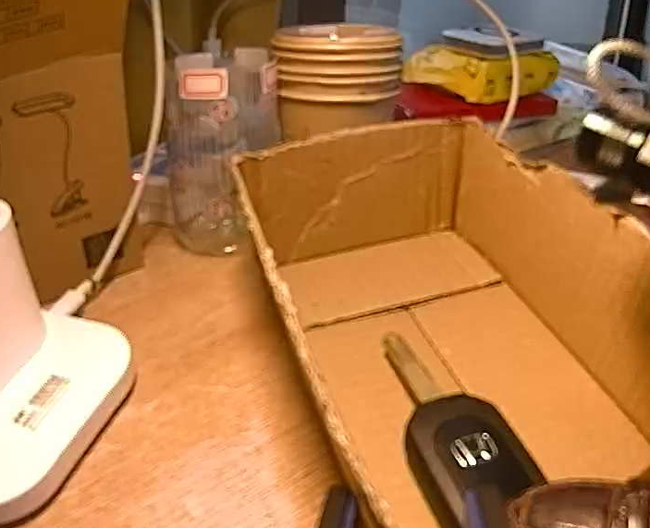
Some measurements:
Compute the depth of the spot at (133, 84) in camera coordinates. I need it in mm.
381 millimetres

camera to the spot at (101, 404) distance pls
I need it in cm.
19.5 centimetres

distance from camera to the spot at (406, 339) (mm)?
225 millimetres

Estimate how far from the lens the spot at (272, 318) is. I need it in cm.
25.8 centimetres

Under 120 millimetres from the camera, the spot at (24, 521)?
no

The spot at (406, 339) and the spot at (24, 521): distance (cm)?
16.2 centimetres

